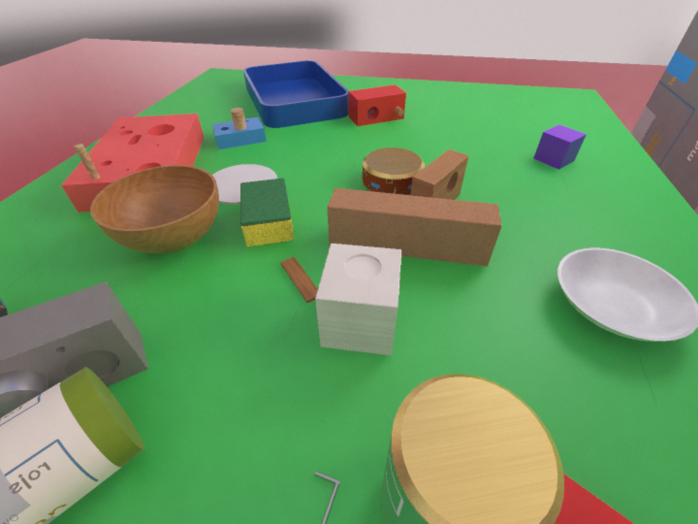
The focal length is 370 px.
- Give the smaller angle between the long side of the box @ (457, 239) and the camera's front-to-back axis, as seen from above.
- 79 degrees
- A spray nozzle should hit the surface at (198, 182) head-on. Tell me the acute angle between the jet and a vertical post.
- 75 degrees
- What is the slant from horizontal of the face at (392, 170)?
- 1 degree
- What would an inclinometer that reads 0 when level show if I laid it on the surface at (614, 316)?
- 0 degrees
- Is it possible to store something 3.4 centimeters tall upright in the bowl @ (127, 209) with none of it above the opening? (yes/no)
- yes
